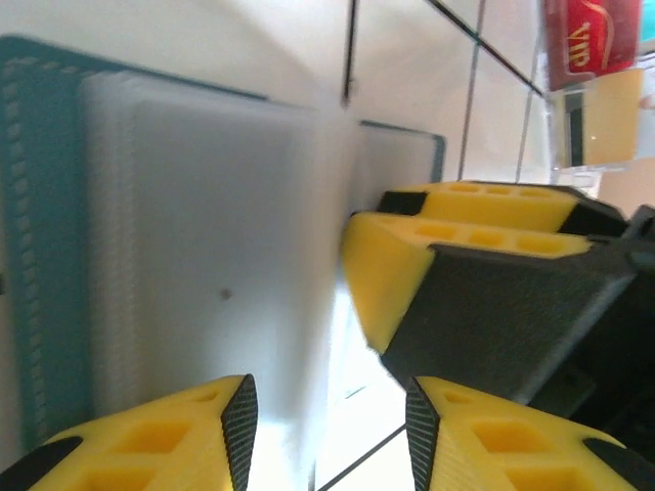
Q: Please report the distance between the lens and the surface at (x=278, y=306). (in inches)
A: 5.0 in
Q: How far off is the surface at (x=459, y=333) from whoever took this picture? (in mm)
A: 95 mm
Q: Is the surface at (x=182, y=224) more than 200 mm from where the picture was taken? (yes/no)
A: no
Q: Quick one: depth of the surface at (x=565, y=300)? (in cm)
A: 8.1 cm
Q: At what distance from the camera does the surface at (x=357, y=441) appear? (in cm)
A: 17.8 cm
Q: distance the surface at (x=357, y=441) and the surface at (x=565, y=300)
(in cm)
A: 12.8 cm
